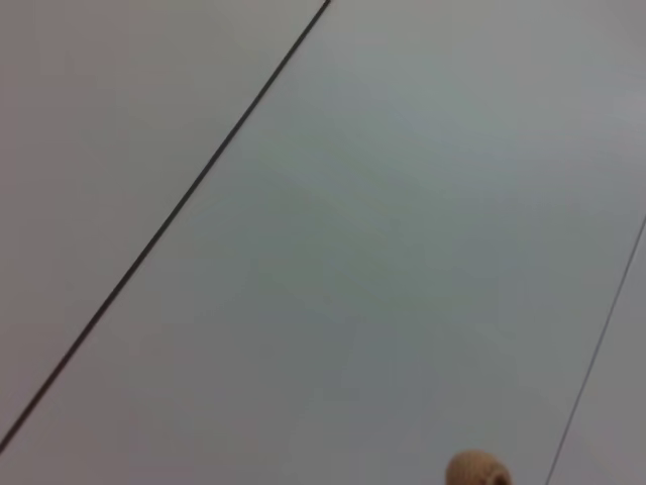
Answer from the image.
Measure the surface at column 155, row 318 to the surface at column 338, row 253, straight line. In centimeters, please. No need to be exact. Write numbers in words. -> thirteen centimetres
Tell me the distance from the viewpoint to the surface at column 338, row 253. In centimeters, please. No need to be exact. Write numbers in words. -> forty-one centimetres
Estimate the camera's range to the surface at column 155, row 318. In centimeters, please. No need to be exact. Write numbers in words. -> thirty-four centimetres
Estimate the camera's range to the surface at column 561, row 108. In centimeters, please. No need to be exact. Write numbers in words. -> fifty-five centimetres
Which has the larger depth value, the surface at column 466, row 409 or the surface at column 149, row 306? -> the surface at column 466, row 409
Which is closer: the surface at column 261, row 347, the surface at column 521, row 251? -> the surface at column 261, row 347
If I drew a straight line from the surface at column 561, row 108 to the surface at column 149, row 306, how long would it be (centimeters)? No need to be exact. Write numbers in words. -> forty-one centimetres
